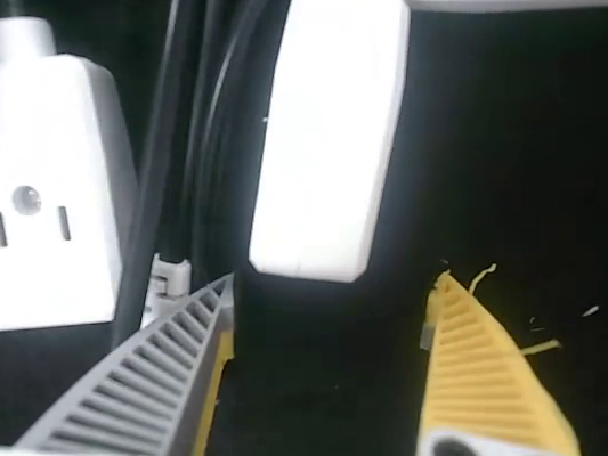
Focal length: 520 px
Q1. So how far away from us is the long white block seen at (331, 123) in this picture? (Unit: millimetres) Leave out the unit.
A1. 82

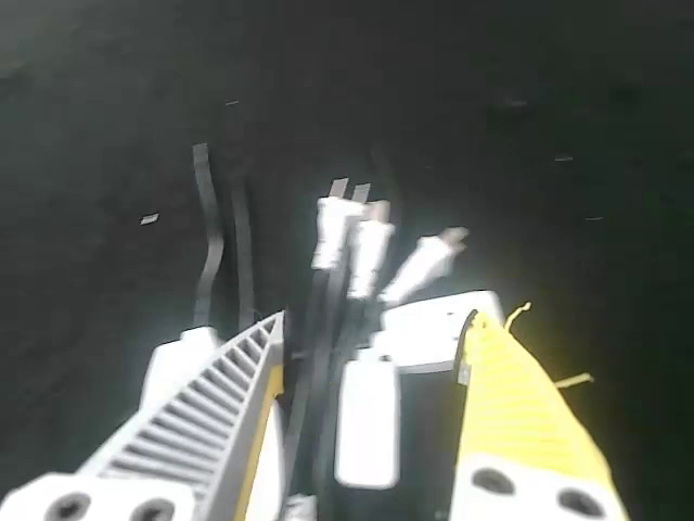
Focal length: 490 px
Q2. So how far away from us is the spot at pixel (422, 61) in this picture? (Unit: millimetres) Leave out the unit.
A2. 334

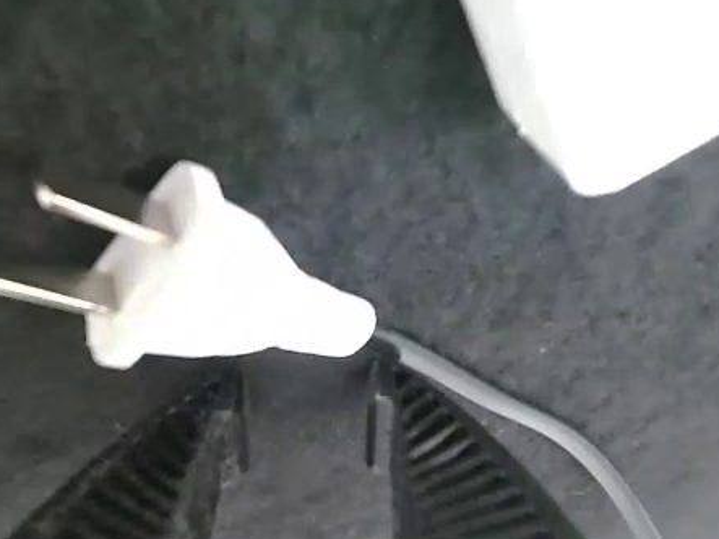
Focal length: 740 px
Q3. So how far away from us is the spot at pixel (330, 85) in this picture? (Unit: millimetres) Leave out the unit.
A3. 84

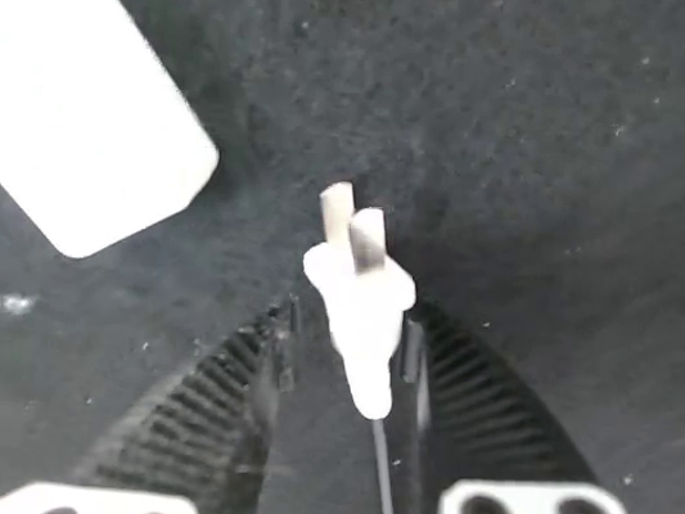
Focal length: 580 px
Q4. So how far away from us is the white outlet block seen at (70, 109) in this picture? (Unit: millimetres) Leave out the unit.
A4. 96

